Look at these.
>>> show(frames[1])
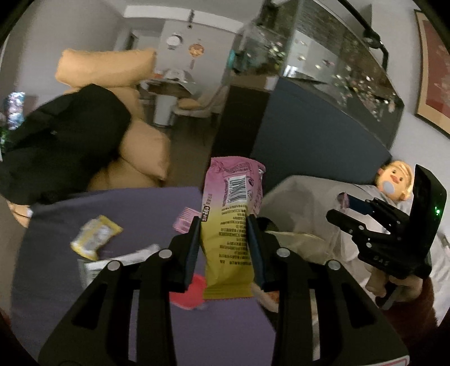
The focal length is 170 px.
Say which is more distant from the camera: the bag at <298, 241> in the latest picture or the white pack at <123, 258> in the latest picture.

the bag

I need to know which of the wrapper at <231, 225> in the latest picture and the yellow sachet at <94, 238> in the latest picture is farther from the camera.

the yellow sachet

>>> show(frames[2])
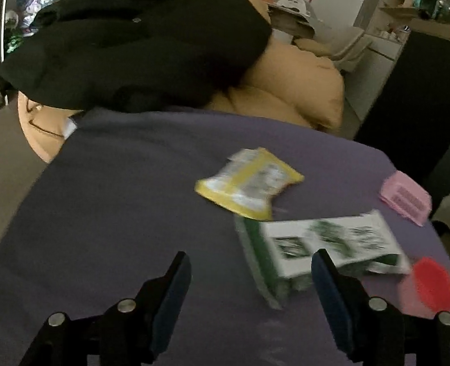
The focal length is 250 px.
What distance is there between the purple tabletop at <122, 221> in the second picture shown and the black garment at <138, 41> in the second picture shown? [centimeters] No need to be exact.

33 centimetres

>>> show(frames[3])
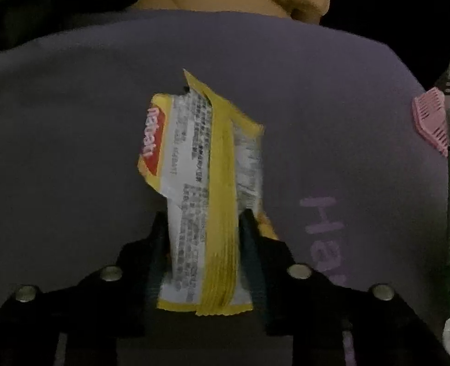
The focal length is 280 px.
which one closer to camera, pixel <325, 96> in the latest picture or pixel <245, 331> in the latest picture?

pixel <245, 331> in the latest picture

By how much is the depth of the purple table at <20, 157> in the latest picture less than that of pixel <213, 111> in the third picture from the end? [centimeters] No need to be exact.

214 centimetres

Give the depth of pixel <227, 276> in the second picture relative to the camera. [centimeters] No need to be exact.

19 centimetres

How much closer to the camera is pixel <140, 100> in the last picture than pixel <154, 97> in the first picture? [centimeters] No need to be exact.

239 centimetres

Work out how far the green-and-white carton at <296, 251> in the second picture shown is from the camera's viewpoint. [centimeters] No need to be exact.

18 centimetres

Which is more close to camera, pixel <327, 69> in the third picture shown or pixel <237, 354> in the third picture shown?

pixel <237, 354> in the third picture shown

